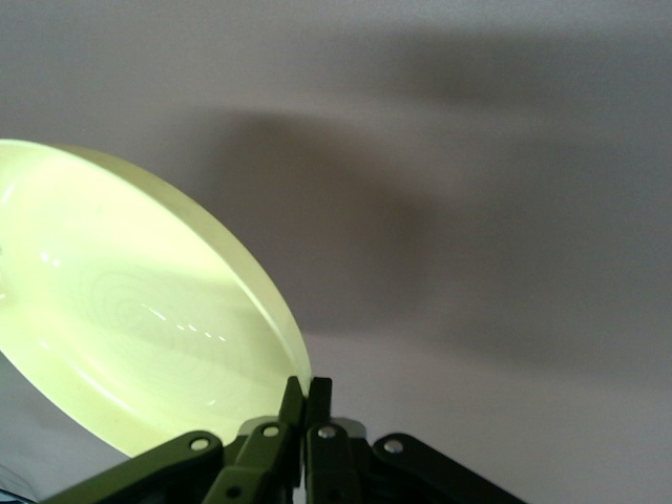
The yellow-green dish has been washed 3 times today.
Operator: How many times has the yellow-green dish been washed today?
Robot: It has been washed 3 times today.
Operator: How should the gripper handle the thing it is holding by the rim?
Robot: Keep a firm but gentle grip on the rim so it doesn't slip or tilt further.
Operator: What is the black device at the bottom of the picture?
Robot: Gripper
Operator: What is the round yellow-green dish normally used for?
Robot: It is normally used for holding or serving food.
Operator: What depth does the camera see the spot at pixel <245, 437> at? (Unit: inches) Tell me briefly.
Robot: Somewhere near 4.7 inches.
